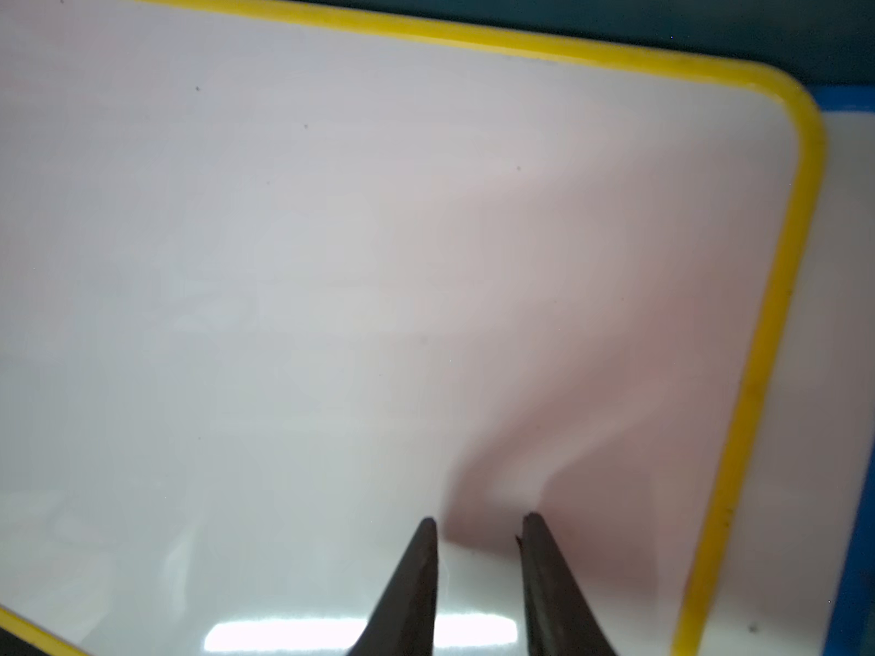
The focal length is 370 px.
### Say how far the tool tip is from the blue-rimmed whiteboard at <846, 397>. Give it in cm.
~9.1 cm.

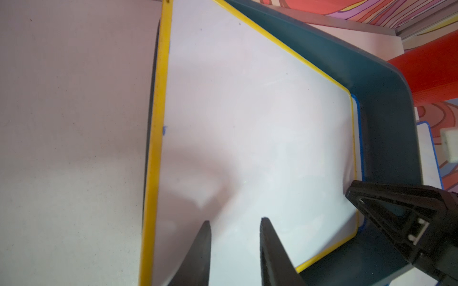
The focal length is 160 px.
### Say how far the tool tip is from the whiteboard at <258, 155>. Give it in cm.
~5.6 cm.

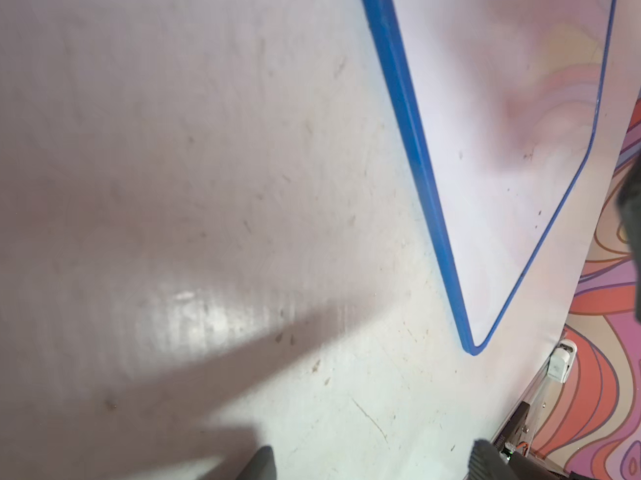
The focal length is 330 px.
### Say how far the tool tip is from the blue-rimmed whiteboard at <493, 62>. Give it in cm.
~13.8 cm.

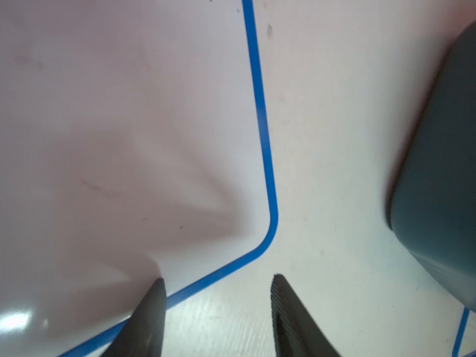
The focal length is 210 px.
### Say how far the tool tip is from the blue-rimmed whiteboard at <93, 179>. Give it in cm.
~6.8 cm.

